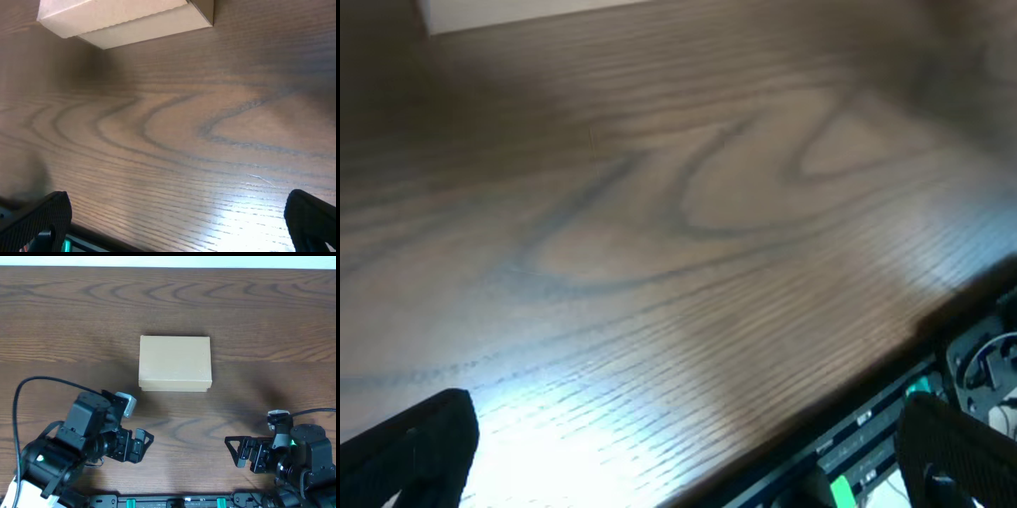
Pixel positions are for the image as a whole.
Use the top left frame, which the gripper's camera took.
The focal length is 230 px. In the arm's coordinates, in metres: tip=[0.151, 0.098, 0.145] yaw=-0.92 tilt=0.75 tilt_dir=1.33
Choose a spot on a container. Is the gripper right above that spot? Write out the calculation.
Container: at (123, 17)
Spot straight below the gripper: (256, 177)
Gap right in the picture ≈ -0.121 m
Gap up in the picture ≈ 0.174 m
Picture right, in the arm's axes = (cos(yaw), sin(yaw)) = (cos(-0.92), sin(-0.92)) = (0.606, -0.796)
Picture up, in the arm's axes = (-sin(yaw), cos(yaw)) = (0.796, 0.606)
Move = gap right * picture right + gap up * picture up = -0.121 * (0.606, -0.796) + 0.174 * (0.796, 0.606) = (0.065, 0.202) m
Goal = tip + move = (0.151, 0.098) + (0.065, 0.202) = (0.216, 0.300) m
Length of the move = sqrt(0.065^2 + 0.202^2) = 0.212 m
Lined up (within 0.02 m)? 0.212 >= 0.02, so no
